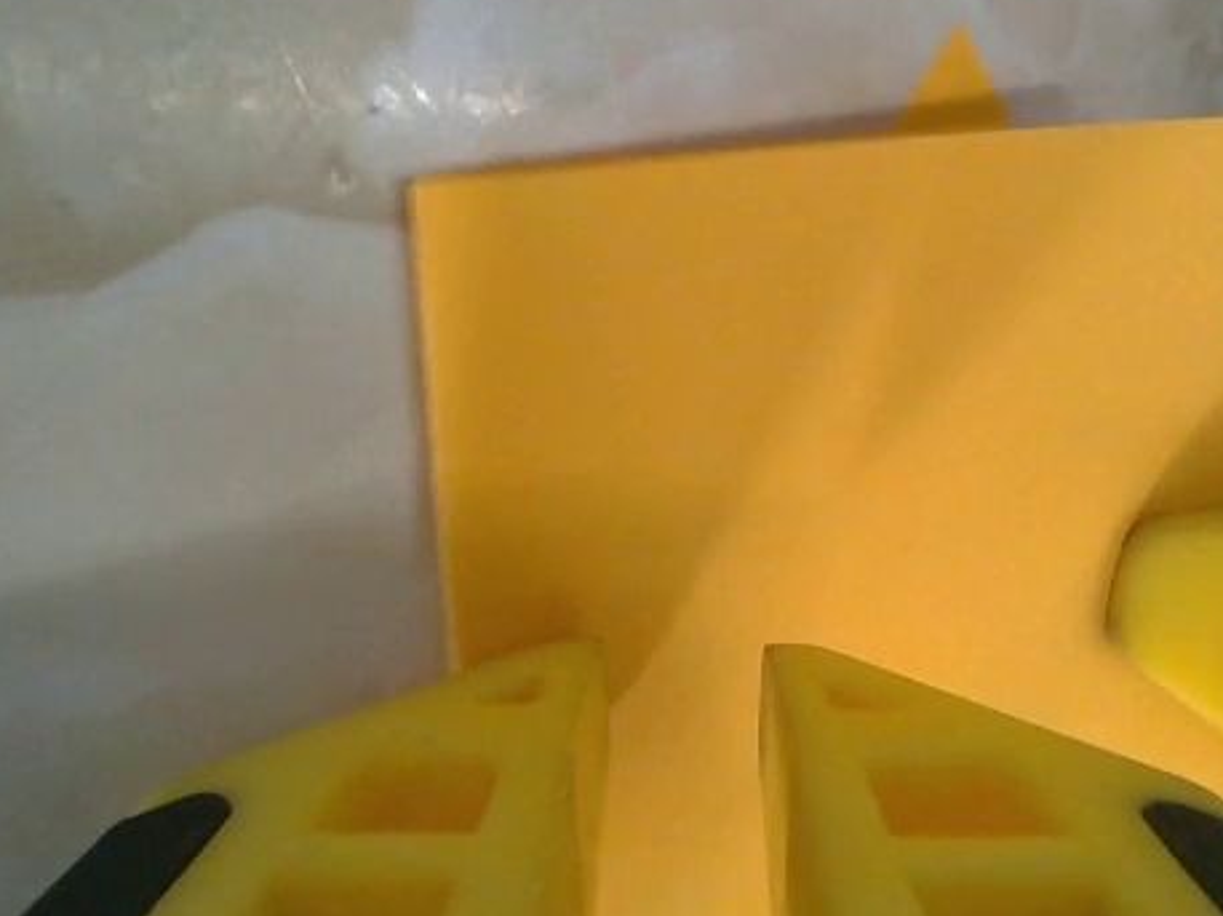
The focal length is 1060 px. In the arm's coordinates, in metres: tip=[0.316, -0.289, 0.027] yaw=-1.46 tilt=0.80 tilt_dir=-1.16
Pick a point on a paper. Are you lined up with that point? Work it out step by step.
Paper: at (858, 396)
Going straight down, the gripper lands at: (654, 675)
Offset right in the picture ≈ 0.023 m
Offset up in the picture ≈ 0.023 m
Picture right, in the arm's axes = (cos(yaw), sin(yaw)) = (cos(-1.46), sin(-1.46)) = (0.111, -0.994)
Picture up, in the arm's axes = (-sin(yaw), cos(yaw)) = (0.994, 0.111)
Move = offset right × picture right + offset up × picture up = 0.023 × (0.111, -0.994) + 0.023 × (0.994, 0.111) = (0.025, -0.020) m
New position = tip + move = (0.316, -0.289) + (0.025, -0.020) = (0.341, -0.309) m
Distance to move = √(0.025² + (-0.020)²) = 0.032 m
Lined up (within 0.02 m)? 0.032 ≥ 0.02, so no
